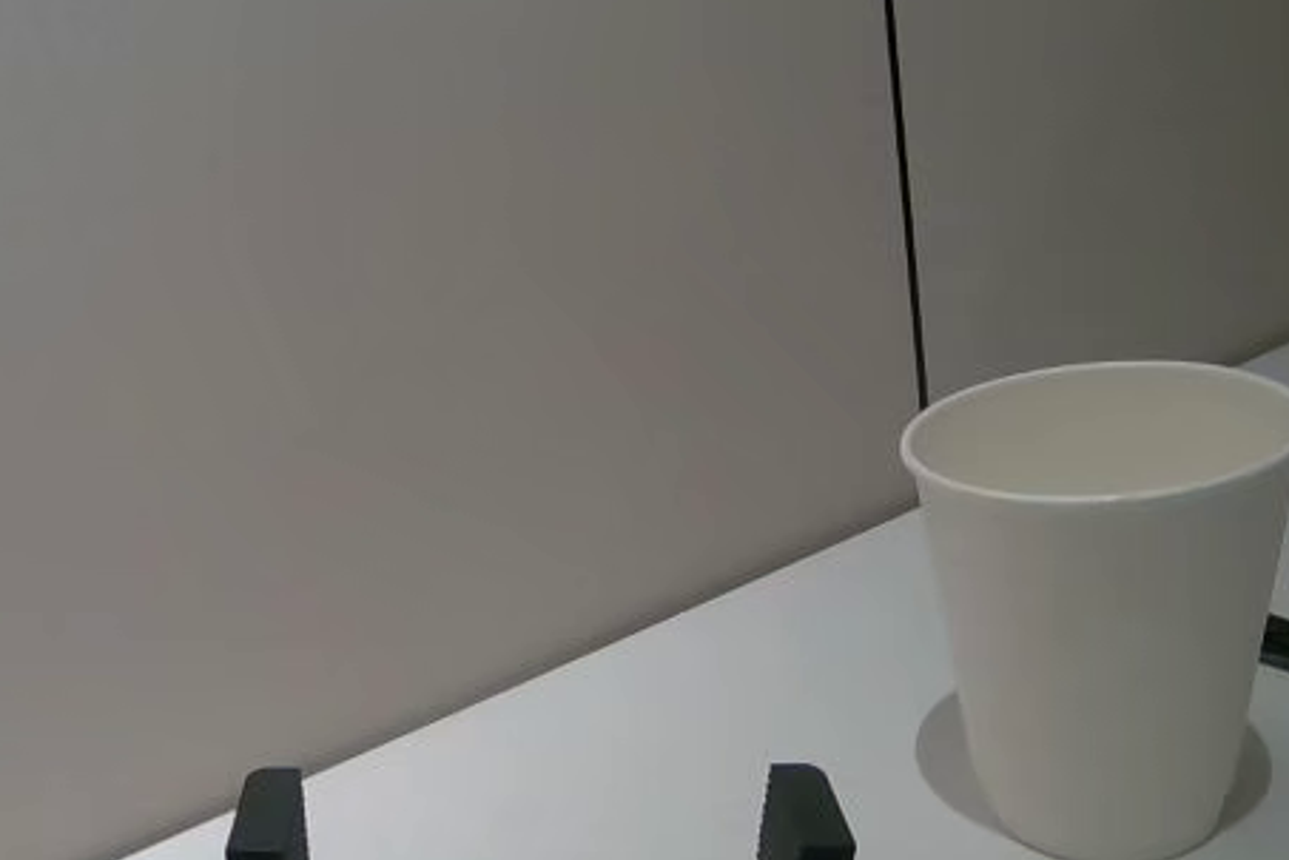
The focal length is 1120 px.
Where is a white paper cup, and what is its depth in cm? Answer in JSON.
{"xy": [1062, 559], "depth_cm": 24.3}
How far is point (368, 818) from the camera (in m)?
0.390
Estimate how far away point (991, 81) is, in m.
0.453
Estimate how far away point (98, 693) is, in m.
0.388
